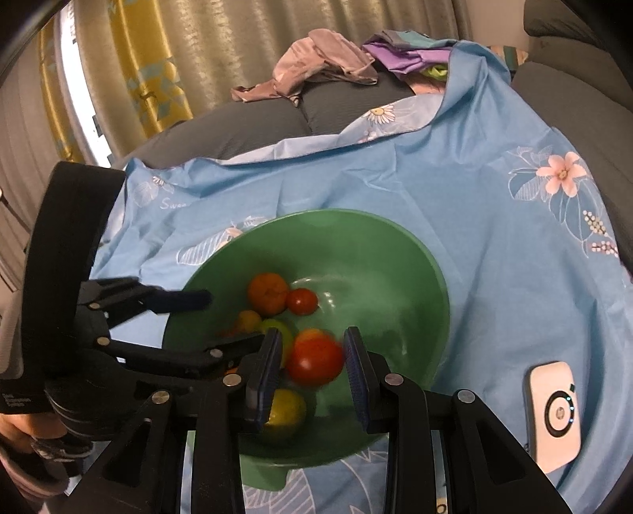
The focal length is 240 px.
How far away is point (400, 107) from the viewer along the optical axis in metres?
0.402

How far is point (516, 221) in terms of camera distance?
0.269 metres

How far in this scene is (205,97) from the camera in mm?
733

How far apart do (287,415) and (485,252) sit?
267 millimetres

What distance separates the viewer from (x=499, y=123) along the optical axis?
0.344 m

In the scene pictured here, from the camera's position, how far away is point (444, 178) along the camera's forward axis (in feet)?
1.238

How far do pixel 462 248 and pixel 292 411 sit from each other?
249 millimetres

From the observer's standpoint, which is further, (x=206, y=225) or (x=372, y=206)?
(x=206, y=225)

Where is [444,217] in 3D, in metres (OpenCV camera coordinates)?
(0.179, -0.075, 0.298)

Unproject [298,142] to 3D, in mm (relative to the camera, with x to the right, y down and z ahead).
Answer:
(-37, -284, 485)

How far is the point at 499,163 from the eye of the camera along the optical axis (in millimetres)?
345

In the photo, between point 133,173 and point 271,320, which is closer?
point 271,320

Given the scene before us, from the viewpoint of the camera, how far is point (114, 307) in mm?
114

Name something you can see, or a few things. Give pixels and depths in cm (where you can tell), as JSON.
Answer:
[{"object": "blurred red tomato", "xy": [315, 360]}, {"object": "green bowl", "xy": [337, 214], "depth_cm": 21.4}]

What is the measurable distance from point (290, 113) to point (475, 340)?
574 millimetres

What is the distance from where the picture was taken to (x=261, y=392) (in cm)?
7.3

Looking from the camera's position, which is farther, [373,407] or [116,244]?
[116,244]

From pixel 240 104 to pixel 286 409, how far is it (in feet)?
2.135
